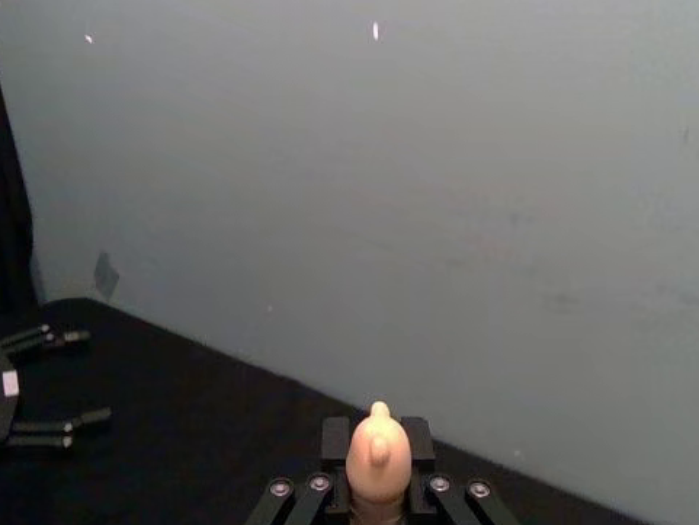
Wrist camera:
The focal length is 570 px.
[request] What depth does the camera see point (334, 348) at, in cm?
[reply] Approximately 58.9 cm.
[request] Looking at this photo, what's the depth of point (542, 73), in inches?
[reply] It's roughly 15.7 in from the lens.
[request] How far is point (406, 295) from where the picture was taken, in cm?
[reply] It's 51.9 cm away.
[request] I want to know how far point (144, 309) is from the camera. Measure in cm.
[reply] Depth: 79.2 cm.
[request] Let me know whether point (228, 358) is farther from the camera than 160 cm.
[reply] no
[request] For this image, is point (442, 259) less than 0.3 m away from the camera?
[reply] no
